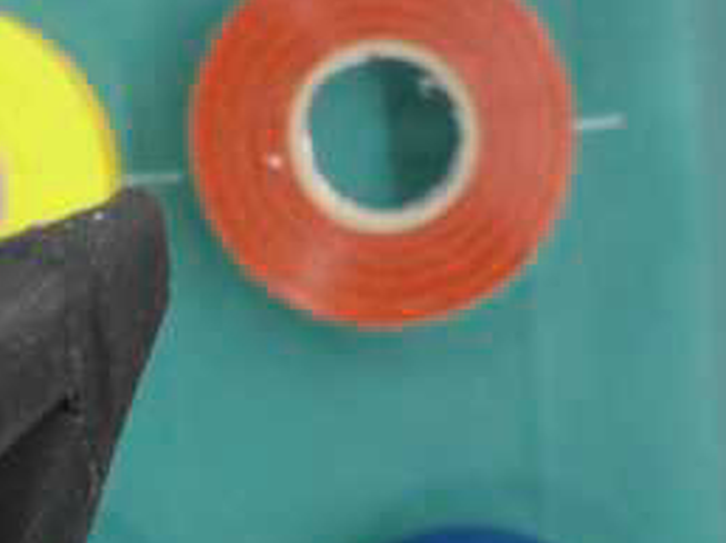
Find the depth of the spot at <716, 80>.
About 374 mm
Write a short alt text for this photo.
Close-up from above of brightly coloured round items on a green surface, with a dark gripper finger at the left.
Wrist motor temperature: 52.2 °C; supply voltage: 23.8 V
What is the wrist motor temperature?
52.2 °C
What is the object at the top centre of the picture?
It is a roll of red-orange tape with a pale core.
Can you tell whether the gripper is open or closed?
No, only one dark finger is in view at the left edge, so it isn't clear whether the gripper is open or closed.
